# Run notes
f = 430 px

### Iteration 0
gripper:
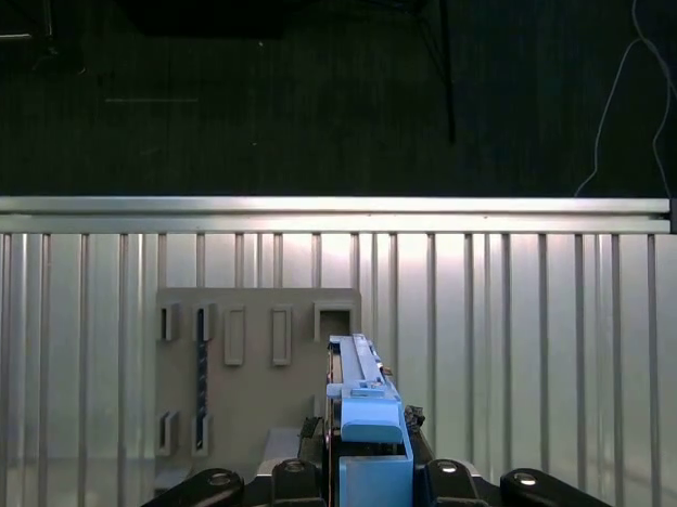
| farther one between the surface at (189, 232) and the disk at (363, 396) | The surface at (189, 232) |

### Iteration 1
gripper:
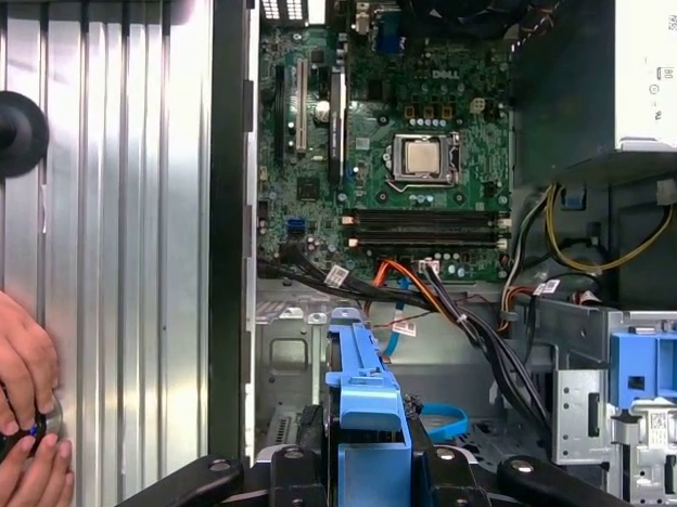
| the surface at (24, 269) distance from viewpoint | 0.41m |
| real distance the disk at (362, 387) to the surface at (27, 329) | 0.39m |
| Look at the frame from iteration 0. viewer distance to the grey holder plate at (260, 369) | 0.43m |
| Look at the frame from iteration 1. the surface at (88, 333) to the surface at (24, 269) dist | 0.09m |
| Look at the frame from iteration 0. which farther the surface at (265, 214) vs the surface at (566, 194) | The surface at (566, 194) |
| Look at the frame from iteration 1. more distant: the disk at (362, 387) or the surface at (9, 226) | The surface at (9, 226) |
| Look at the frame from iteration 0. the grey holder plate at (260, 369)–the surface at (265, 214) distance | 0.16m |
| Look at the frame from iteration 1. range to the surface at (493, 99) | 0.42m |
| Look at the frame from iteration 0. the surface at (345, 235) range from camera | 0.45m |
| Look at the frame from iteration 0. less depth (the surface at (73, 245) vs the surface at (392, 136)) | The surface at (73, 245) |
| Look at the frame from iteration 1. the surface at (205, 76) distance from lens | 0.43m |
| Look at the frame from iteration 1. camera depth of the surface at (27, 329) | 0.39m |
